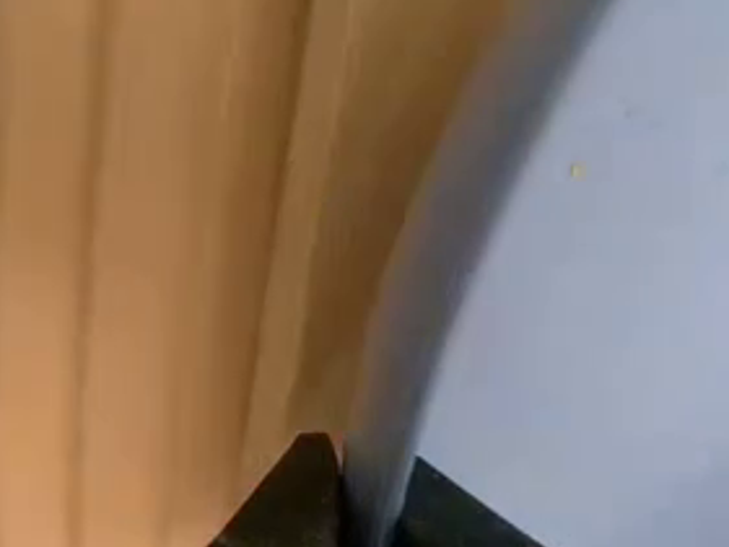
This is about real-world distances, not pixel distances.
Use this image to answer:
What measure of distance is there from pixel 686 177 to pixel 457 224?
0.214 feet

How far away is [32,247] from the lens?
0.15m

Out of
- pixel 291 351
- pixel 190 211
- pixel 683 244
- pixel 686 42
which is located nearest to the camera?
pixel 686 42

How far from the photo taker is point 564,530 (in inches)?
6.00

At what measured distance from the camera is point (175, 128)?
0.16 meters

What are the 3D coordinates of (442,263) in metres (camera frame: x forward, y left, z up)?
(0.086, -0.008, 0.001)

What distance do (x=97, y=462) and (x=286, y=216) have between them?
6.8 cm

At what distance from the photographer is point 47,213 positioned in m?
0.15

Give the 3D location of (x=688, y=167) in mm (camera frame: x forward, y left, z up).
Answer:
(136, -49, 16)

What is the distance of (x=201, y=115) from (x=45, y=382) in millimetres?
62

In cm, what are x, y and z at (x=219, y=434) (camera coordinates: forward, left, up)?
(19.2, 3.4, -3.8)

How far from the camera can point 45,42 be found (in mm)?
142

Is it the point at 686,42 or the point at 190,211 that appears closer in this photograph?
the point at 686,42

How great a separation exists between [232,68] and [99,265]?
0.151ft

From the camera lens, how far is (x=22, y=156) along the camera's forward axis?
0.480ft

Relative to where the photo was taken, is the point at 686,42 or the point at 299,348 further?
the point at 299,348

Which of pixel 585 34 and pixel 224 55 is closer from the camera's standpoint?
pixel 585 34

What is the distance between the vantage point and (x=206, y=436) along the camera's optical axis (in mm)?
190

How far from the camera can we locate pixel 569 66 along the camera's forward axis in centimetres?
8.3

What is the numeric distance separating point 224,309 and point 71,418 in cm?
4.0

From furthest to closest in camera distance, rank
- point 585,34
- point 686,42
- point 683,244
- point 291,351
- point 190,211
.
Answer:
point 291,351
point 190,211
point 683,244
point 686,42
point 585,34

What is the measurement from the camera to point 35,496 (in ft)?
0.56

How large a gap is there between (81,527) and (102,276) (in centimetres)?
6.1
